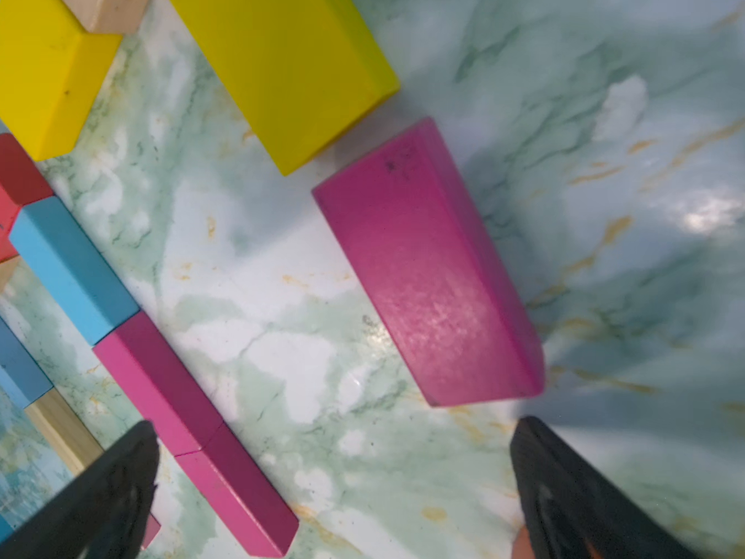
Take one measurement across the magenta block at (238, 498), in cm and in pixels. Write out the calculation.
Real span: about 2.9 cm
Endpoints: (217, 515), (266, 478)
Span in pixels = sqrt((266 - 217)^2 + (515 - 478)^2) = 61 px
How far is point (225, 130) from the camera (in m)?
0.107
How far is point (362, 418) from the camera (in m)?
0.128
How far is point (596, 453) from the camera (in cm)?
9.6
